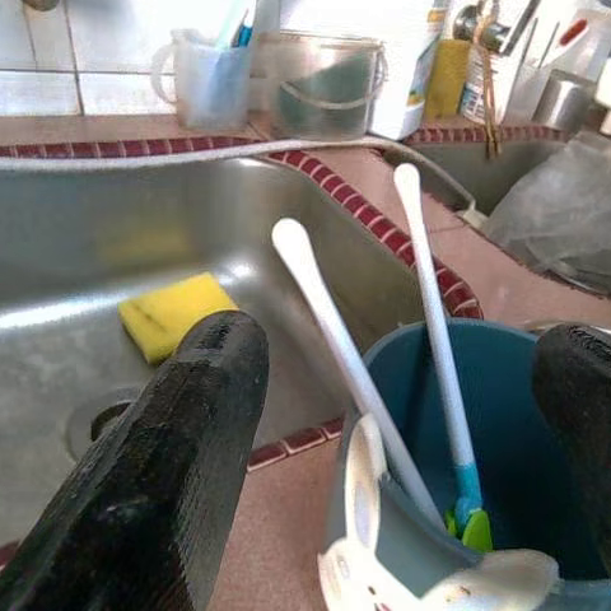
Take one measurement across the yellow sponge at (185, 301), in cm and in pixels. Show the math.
Real span ~ 10.0 cm
Edge pixels: (132, 338), (218, 279)
Span in pixels = sqrt((218 - 132)**2 + (338 - 279)**2) = 104 px
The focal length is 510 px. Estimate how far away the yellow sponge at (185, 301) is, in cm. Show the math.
Distance = focal length * real span / span in pixels = 510 * 10.0 / 104 = 49.0 cm
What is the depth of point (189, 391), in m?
0.07
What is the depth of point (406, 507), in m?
0.11
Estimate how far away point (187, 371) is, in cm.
7.6
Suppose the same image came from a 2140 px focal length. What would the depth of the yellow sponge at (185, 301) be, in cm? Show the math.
Distance = focal length * real span / span in pixels = 2140 * 10.0 / 104 = 205.8 cm
